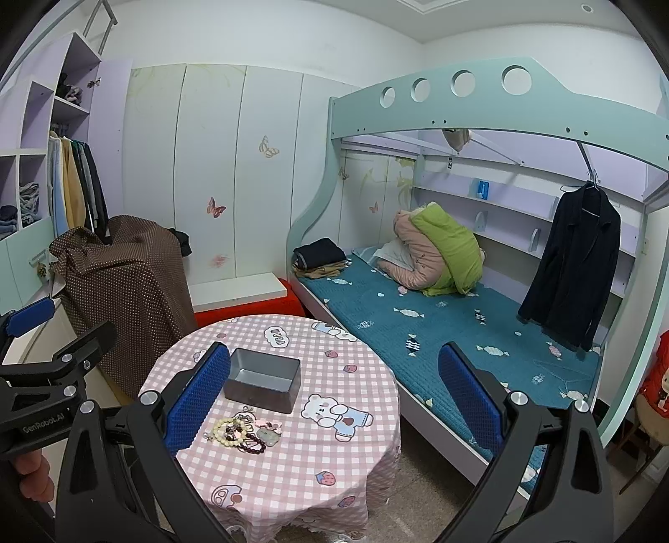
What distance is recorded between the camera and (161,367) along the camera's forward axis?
0.487 metres

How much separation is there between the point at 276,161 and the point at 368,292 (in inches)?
40.66

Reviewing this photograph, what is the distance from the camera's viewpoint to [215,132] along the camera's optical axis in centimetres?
129.2

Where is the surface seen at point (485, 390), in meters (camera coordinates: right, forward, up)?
(0.055, 0.074, -0.043)

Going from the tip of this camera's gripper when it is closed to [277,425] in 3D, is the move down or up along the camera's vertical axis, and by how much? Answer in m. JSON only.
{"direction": "down", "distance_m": 0.241}

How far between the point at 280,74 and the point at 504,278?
2096 mm

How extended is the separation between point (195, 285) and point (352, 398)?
4.761 feet

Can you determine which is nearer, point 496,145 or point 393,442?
point 393,442

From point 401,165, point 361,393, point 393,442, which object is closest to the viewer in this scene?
point 393,442

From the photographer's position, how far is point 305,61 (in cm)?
134.4

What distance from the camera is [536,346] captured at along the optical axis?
3.282 feet

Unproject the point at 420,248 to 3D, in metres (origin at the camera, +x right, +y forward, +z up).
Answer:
(0.540, 1.542, 0.147)

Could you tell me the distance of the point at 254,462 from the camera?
32.5 cm

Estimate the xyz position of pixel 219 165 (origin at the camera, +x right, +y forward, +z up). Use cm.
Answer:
(-70.8, 139.1, 65.8)

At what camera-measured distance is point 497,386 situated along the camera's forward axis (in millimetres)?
75

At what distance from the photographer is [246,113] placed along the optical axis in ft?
4.389

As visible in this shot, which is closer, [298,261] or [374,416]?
[374,416]

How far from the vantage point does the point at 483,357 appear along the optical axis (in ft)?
3.213

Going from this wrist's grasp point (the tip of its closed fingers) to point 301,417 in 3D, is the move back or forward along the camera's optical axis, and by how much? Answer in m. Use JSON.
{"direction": "forward", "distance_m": 0.300}

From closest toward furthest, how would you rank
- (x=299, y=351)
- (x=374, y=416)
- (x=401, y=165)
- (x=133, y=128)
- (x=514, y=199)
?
(x=374, y=416) < (x=299, y=351) < (x=133, y=128) < (x=514, y=199) < (x=401, y=165)

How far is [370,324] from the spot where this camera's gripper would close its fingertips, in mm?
1141

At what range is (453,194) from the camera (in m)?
1.766

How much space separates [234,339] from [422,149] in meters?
2.124

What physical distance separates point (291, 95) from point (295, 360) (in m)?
1.650

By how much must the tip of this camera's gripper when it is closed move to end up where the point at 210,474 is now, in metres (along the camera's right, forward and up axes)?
(-0.200, 0.153, -0.289)

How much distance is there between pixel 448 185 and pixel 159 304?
2079 mm

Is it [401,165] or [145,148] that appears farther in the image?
[401,165]
